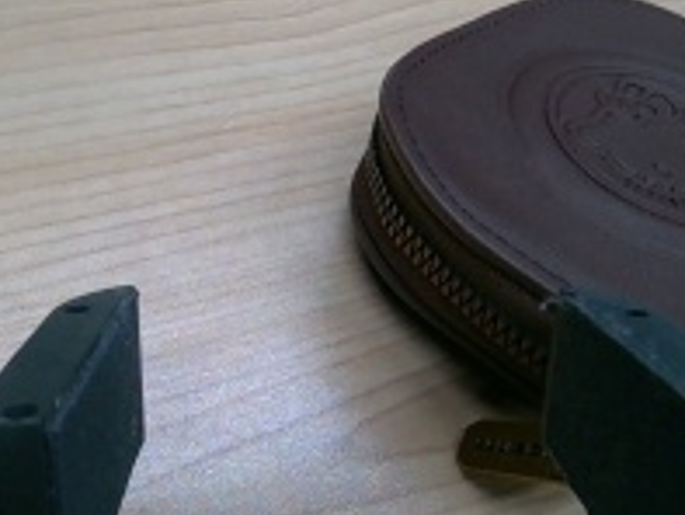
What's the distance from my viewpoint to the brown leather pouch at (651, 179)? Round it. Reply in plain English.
0.14 meters or so.

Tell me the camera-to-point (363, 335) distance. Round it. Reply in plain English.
Roughly 0.14 meters from the viewpoint.

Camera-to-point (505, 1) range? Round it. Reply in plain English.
It's 0.23 meters away.

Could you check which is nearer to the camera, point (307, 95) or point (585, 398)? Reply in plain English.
That's point (585, 398).

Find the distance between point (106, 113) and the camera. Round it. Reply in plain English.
About 0.17 meters from the camera.

